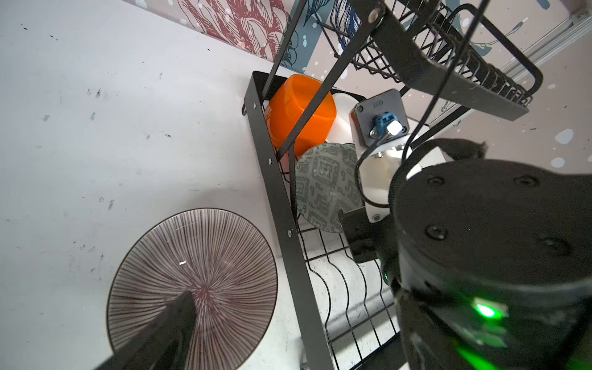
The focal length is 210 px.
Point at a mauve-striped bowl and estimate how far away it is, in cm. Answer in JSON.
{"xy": [208, 256], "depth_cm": 20.3}
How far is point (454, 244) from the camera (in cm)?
7.1
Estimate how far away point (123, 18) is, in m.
0.355
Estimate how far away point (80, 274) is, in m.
0.196
